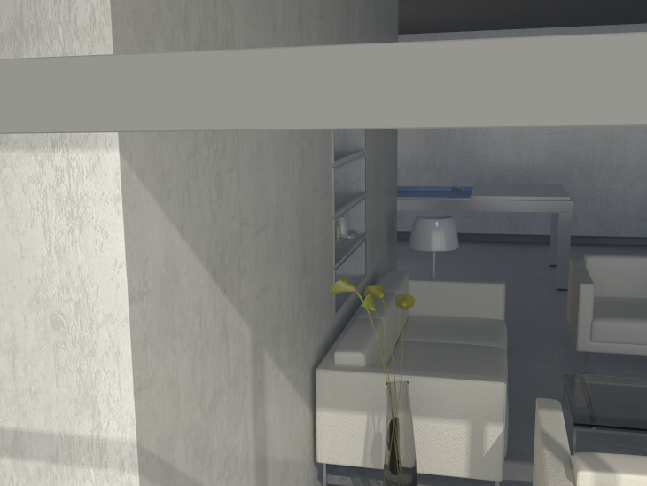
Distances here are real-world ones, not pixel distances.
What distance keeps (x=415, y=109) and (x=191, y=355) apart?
5.61 ft

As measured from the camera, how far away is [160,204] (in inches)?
73.4

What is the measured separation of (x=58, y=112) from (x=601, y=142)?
30.8 feet

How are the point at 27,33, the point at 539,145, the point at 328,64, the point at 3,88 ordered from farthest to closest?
the point at 539,145 → the point at 27,33 → the point at 3,88 → the point at 328,64

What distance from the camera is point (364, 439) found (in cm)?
343

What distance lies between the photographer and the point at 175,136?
194 centimetres

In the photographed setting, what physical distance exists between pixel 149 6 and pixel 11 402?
98 cm

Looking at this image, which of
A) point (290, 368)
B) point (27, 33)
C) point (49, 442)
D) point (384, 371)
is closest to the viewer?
point (27, 33)

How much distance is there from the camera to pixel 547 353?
5.49 metres

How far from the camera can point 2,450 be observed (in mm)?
1852

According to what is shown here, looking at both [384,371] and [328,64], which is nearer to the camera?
[328,64]

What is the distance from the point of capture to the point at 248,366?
8.44ft

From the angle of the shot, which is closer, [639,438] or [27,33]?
[27,33]

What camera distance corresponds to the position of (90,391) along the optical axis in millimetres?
1770

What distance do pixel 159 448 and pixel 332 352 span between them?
181 centimetres

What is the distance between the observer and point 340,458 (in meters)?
3.47

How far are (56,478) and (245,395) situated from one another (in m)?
0.81

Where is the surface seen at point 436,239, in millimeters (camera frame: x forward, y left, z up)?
(5411, -768, 27)

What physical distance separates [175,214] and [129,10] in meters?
0.51

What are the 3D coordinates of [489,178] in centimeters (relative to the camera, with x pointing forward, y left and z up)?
(956, -199, 77)

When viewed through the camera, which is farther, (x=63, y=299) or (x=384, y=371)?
(x=384, y=371)

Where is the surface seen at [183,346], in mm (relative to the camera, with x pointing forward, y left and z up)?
(2026, 364, -269)

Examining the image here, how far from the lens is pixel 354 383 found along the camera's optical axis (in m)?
3.39
